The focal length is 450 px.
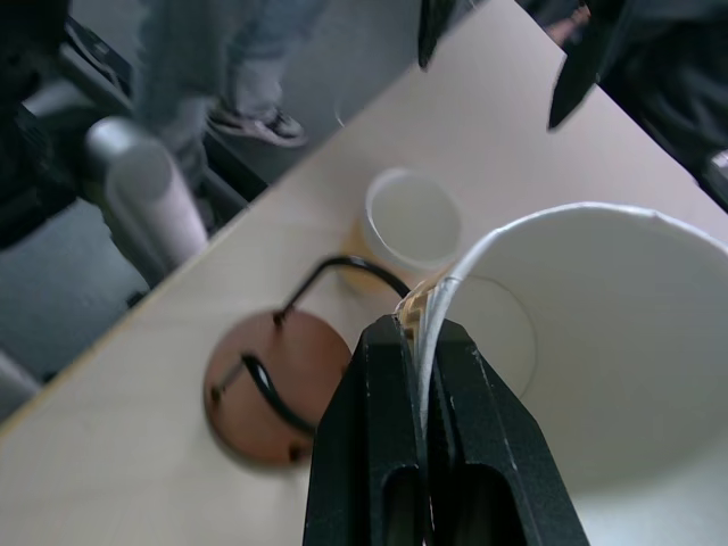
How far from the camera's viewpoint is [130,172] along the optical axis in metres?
0.441

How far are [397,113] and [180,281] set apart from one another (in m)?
0.267

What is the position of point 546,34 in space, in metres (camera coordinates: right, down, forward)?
(0.256, -0.326, 0.602)

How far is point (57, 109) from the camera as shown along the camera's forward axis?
1.338 feet

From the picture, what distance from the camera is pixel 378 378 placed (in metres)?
0.068

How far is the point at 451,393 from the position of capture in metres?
0.066

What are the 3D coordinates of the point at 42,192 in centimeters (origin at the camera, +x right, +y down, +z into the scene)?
(-27.1, -6.9, 37.8)

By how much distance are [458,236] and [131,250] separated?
35.2cm

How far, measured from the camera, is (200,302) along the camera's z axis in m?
0.307

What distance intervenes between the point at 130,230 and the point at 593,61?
0.429 m

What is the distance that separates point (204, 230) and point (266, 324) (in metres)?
0.221

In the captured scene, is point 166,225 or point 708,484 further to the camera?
point 166,225

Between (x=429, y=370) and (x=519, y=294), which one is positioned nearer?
(x=429, y=370)

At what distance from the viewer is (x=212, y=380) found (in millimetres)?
287

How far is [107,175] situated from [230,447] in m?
0.300

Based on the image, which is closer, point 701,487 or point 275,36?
point 701,487

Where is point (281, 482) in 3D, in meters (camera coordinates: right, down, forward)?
(-0.050, 0.135, 0.288)

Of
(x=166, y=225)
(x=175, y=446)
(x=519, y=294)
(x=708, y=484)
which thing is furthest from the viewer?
(x=166, y=225)

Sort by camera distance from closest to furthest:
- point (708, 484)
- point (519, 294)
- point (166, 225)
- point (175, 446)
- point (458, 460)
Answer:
point (458, 460), point (708, 484), point (519, 294), point (175, 446), point (166, 225)

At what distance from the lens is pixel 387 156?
42.0 centimetres

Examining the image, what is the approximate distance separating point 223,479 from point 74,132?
34.4 centimetres

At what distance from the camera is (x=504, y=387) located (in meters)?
0.068

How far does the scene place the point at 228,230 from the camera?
0.334m
